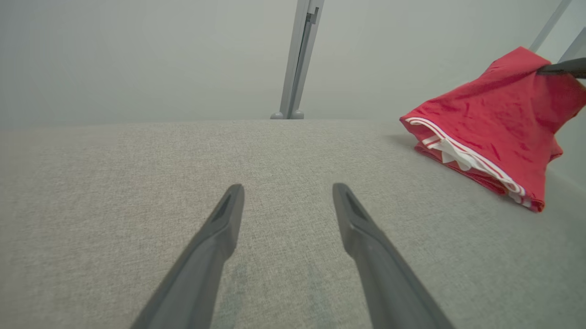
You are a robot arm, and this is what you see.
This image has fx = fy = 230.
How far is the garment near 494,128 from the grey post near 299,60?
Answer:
44.9 centimeters
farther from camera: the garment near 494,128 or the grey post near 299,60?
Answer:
The grey post
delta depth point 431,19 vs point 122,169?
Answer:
44.6 centimeters
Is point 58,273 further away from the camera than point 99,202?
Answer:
No
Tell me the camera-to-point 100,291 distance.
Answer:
12.0 centimeters
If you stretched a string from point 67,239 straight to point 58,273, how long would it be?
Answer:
2.4 centimeters
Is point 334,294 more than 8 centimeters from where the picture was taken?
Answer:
Yes
